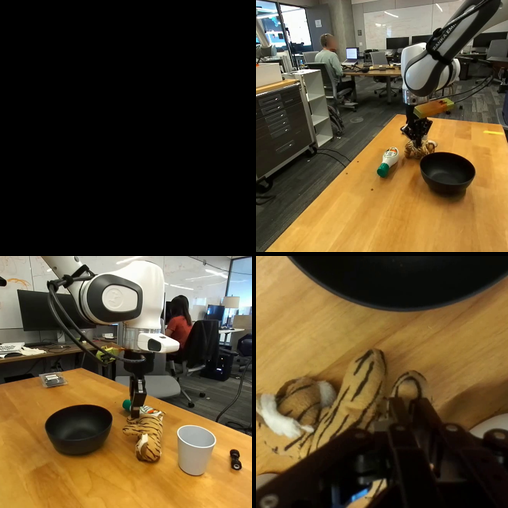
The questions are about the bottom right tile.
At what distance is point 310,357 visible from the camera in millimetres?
229

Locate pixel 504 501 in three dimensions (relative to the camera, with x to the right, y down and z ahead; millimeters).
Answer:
(33, 32, 79)

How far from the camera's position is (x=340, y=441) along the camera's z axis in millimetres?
114

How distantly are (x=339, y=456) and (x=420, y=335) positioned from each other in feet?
0.483

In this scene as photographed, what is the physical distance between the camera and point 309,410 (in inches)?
7.38

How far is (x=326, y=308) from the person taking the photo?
219 mm

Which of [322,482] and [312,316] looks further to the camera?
[312,316]

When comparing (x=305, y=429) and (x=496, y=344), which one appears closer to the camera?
(x=305, y=429)

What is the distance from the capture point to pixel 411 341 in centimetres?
22.9

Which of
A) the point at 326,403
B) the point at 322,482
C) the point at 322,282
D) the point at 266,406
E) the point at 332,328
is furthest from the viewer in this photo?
the point at 332,328

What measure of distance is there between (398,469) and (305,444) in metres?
0.106

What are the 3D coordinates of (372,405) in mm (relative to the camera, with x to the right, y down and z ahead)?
(-6, 15, 184)

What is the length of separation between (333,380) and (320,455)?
0.135 m

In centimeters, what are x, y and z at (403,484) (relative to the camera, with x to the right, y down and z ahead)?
(0.6, 3.1, 8.4)

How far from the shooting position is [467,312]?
22.5cm

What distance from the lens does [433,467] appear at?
135mm

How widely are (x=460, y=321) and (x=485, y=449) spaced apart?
14.1 centimetres

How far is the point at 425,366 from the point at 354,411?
8.2 cm

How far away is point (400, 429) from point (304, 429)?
0.269ft

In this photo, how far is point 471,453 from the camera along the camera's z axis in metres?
0.103

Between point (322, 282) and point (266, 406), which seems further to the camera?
point (266, 406)

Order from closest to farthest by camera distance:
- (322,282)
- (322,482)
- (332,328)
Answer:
(322,482)
(322,282)
(332,328)

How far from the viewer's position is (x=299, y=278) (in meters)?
0.212
